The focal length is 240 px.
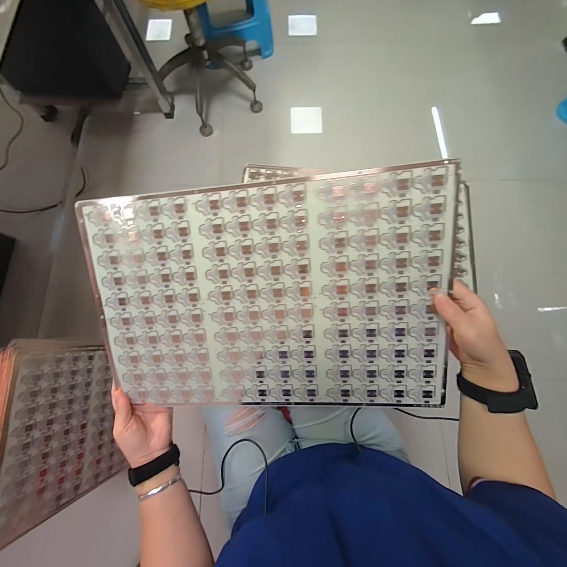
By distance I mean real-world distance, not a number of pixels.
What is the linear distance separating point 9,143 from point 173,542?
144.9 centimetres

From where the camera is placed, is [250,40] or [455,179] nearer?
[455,179]

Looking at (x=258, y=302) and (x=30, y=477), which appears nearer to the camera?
(x=258, y=302)

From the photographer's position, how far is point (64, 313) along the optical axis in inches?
30.58

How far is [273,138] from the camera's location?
1045 mm

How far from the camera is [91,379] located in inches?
22.33

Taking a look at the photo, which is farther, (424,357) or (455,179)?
(424,357)

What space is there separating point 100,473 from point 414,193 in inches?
32.88

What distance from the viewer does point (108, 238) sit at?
332 mm

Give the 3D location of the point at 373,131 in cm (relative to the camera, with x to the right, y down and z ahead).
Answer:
(70.9, -119.0, 191.6)

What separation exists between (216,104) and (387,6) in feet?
4.185

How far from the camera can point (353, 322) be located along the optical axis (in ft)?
1.040

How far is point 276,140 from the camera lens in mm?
1055

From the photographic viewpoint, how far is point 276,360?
343 mm

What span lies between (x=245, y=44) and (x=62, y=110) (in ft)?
2.896

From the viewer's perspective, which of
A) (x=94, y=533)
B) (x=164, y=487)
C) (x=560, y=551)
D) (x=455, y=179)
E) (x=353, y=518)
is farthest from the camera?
(x=94, y=533)

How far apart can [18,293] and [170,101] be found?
1.007 metres

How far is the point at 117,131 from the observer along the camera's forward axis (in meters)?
1.024

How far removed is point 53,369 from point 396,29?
2340mm

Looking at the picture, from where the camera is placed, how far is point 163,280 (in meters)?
0.335

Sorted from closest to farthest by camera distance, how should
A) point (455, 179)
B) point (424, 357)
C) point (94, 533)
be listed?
point (455, 179)
point (424, 357)
point (94, 533)

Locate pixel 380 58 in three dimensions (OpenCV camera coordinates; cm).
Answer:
(63.8, -148.6, 161.1)

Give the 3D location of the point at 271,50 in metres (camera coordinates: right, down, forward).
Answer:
(-0.058, -1.113, 1.166)
